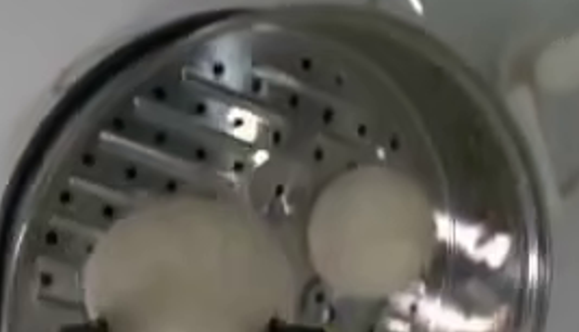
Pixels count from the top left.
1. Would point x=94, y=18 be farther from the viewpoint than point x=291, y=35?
yes
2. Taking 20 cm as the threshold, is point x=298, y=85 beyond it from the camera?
yes
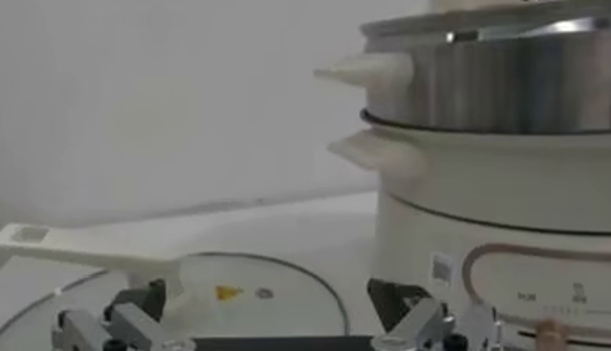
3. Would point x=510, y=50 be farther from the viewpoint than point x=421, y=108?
no
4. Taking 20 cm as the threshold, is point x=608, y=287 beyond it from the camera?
yes
